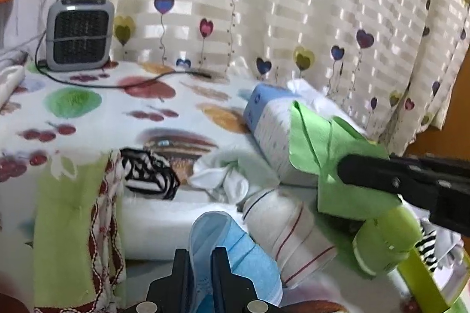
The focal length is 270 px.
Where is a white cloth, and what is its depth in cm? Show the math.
Pixel: (230, 176)
Endpoints: (200, 189), (264, 159)
Span in the image = √((264 − 200)² + (189 − 159)²) = 71 px
True span ≈ 6.0 cm
Distance = focal length × true span ÷ span in the image = 270 × 6.0 ÷ 71 = 22.8 cm
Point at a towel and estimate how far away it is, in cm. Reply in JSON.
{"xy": [80, 272], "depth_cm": 12.2}
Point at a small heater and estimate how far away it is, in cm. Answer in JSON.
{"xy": [80, 25], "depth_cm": 34.9}
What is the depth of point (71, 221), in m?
0.13
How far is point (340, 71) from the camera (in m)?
0.69
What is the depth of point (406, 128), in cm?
80.6
